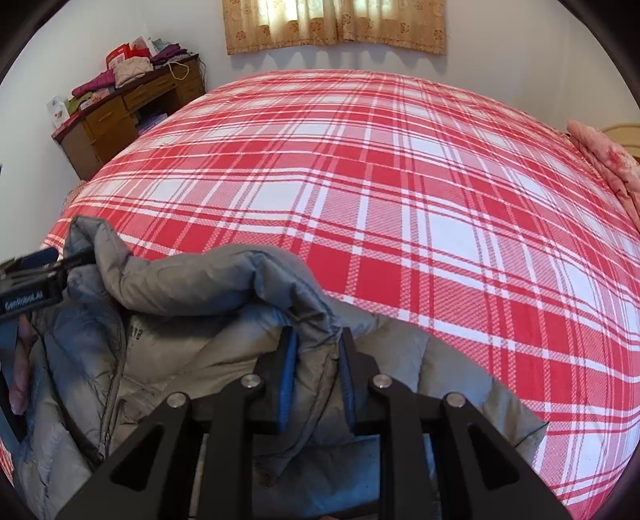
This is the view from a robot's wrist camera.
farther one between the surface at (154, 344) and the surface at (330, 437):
surface at (154, 344)
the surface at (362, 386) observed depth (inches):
2.9
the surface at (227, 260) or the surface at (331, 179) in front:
surface at (227, 260)
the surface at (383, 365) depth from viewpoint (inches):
4.1
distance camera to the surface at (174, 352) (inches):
4.6
